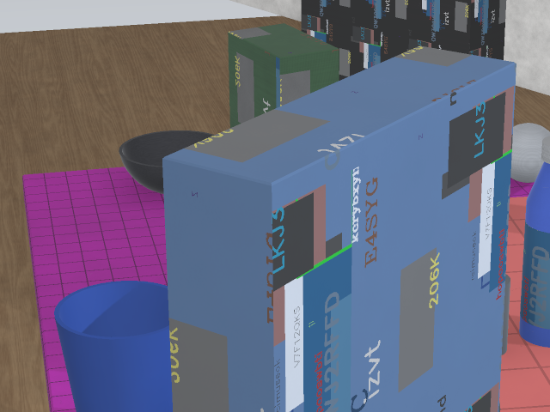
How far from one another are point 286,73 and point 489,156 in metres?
0.568

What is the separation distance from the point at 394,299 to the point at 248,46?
66.9 cm

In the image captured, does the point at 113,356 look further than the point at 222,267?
Yes

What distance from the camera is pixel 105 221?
133.5 cm

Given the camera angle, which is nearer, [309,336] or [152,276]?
[309,336]

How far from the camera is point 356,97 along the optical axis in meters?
0.638

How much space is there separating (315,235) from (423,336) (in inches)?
4.57

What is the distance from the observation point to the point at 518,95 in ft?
15.478

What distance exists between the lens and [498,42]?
4.253ft

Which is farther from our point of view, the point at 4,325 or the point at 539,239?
the point at 4,325

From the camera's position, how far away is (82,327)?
97.2 centimetres

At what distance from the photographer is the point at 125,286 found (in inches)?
38.60

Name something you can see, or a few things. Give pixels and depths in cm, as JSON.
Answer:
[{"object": "ball", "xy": [527, 151], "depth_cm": 137.9}]

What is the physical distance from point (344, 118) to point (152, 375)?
359mm

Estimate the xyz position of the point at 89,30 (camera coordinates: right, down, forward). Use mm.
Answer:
(-692, -656, 5528)

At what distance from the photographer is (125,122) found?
4513mm

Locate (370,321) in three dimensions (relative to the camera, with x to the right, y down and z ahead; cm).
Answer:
(4.0, 4.9, 62.4)

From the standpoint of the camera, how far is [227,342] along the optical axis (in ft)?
1.904
